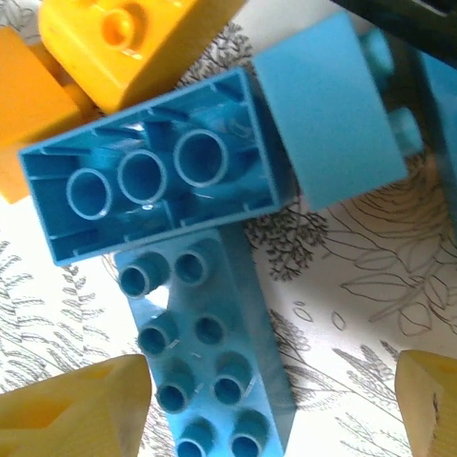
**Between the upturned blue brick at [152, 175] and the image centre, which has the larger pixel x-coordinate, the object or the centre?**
the centre

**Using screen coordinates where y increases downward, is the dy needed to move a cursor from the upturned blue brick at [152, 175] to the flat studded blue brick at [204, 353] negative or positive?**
positive

